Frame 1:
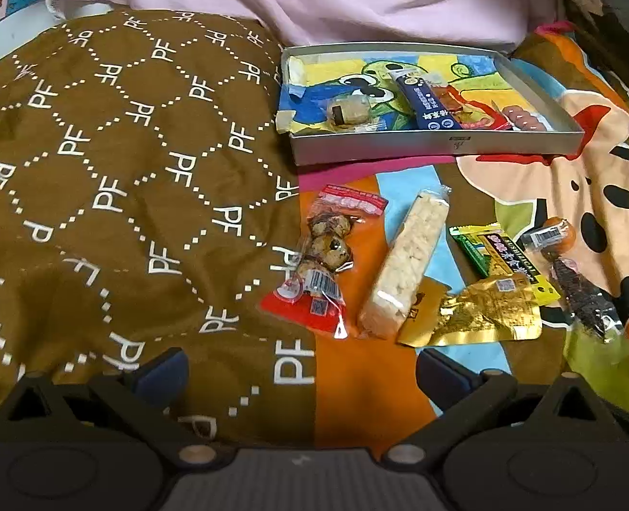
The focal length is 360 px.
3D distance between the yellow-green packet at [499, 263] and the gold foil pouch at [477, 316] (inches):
2.6
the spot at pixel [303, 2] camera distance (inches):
17.2
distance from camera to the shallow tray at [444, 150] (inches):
13.0
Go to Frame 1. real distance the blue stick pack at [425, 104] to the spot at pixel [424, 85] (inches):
1.8
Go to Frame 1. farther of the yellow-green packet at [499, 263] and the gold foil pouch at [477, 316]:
yellow-green packet
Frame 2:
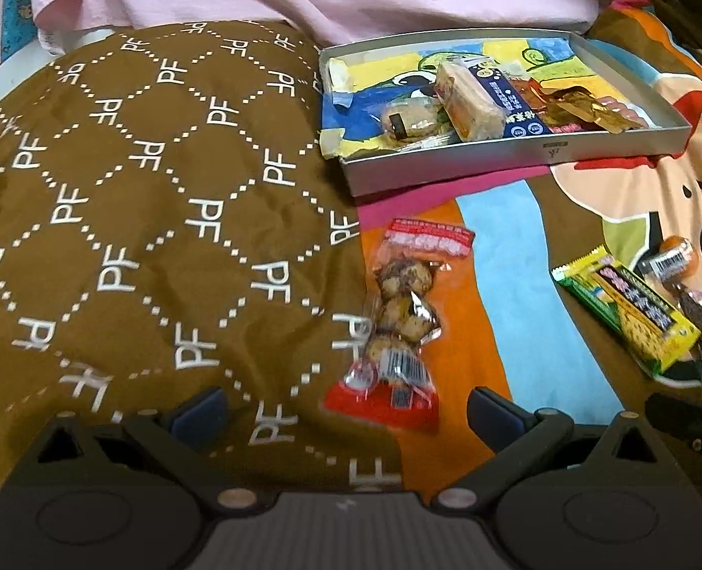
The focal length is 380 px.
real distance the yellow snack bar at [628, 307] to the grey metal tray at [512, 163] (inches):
5.4
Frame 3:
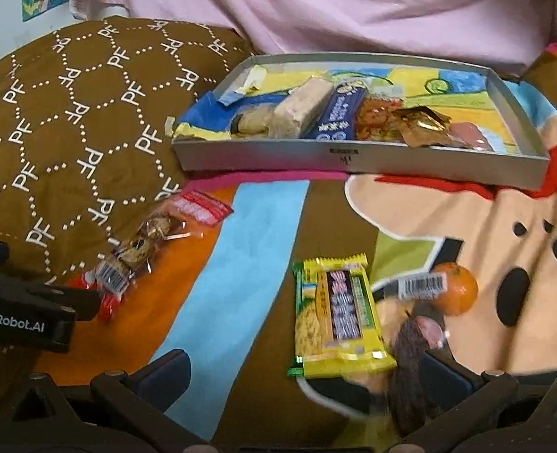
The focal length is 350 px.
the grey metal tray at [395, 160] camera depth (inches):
10.8
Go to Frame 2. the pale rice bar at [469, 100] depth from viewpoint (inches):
9.8
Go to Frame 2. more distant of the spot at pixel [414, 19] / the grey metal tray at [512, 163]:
spot at pixel [414, 19]
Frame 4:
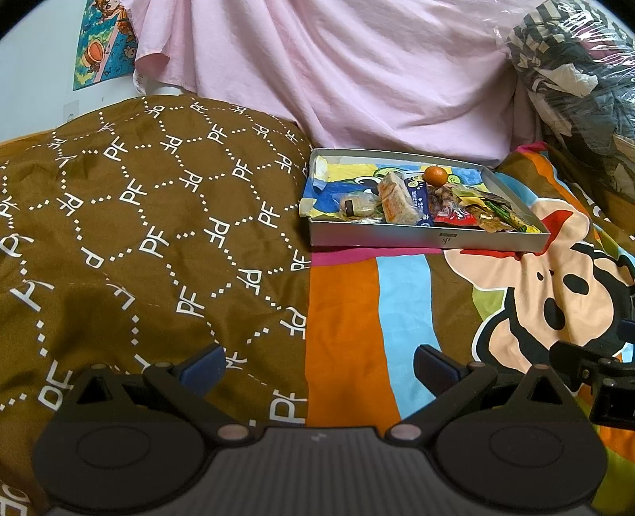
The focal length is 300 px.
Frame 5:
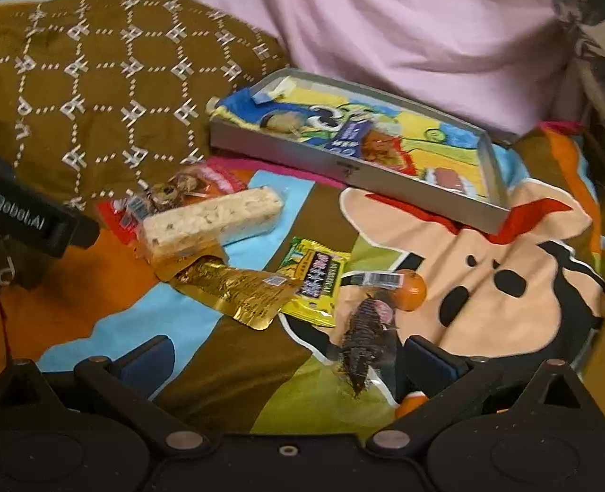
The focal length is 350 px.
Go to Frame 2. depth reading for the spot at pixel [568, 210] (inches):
9.7
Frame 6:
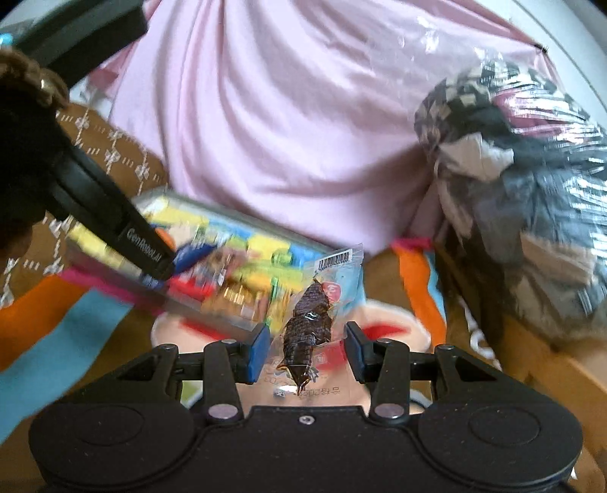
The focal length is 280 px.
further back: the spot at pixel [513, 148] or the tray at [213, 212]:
tray at [213, 212]
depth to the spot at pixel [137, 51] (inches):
16.7
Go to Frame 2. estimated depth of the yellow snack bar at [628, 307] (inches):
7.5
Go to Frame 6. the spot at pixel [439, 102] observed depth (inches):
13.6
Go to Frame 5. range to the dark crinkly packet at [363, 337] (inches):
9.2
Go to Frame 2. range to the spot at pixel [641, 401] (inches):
6.0
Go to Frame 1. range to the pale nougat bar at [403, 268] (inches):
9.1
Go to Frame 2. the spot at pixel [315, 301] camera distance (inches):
9.1
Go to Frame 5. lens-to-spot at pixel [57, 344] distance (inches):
6.2
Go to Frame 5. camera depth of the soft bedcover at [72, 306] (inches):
7.3
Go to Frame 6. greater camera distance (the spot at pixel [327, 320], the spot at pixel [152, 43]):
spot at pixel [152, 43]
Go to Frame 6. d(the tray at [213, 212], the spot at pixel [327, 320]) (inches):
16.1
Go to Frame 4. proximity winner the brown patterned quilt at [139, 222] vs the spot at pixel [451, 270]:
brown patterned quilt at [139, 222]
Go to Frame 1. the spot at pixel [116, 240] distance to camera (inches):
9.2
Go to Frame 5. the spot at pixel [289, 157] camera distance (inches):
14.5
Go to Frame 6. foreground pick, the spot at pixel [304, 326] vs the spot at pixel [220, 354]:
spot at pixel [220, 354]
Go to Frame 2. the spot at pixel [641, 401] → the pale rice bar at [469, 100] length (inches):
9.3
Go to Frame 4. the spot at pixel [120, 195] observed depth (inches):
9.6
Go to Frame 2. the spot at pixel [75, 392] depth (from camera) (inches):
5.0
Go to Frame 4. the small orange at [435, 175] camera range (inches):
15.5
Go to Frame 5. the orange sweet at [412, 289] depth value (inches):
11.0
